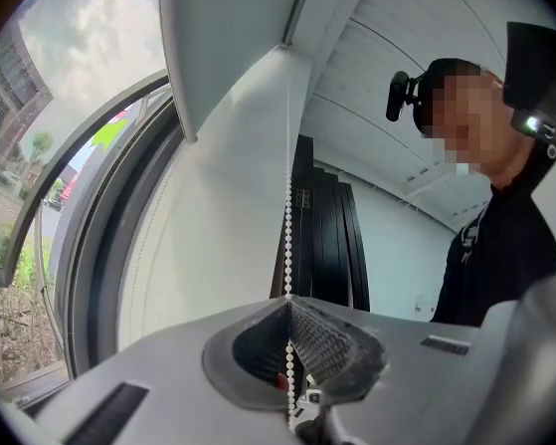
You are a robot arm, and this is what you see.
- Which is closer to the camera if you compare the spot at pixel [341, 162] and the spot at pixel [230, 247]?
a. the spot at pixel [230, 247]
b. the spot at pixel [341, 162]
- a
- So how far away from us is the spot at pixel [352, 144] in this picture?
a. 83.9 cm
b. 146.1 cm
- b
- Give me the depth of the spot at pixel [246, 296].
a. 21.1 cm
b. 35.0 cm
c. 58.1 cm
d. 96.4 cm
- a
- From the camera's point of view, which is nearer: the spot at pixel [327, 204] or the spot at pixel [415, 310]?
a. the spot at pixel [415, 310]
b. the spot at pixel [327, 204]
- b
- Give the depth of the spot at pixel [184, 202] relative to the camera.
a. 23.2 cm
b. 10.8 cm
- a
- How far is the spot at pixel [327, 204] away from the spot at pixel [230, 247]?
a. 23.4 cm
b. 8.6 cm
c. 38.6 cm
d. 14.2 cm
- c
